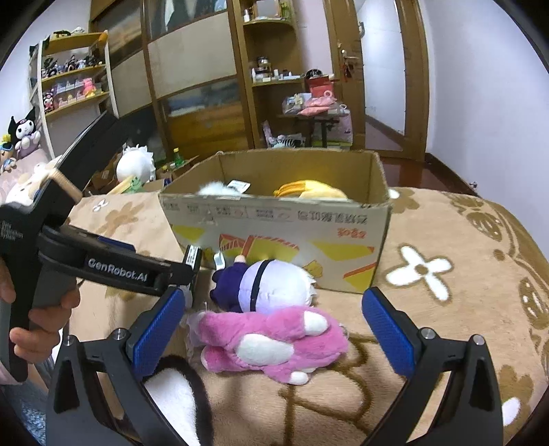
Estimate depth: the door located at (377,69). Close to 127.0 centimetres.
Camera-to-pink plush located at (271,340) range? It's 13.5 centimetres away.
Report the point-to-point distance between the yellow plush located at (309,190) and point (361,226). Looks like 9.2 centimetres.
Looking at this photo, would you say the purple-headed doll located at (268,285) is nearer to the camera than the yellow plush located at (309,190)? Write 1 for yes and 0 for no. 1
Point (264,70) or the cardboard box located at (275,226), which one's closer? That's the cardboard box located at (275,226).
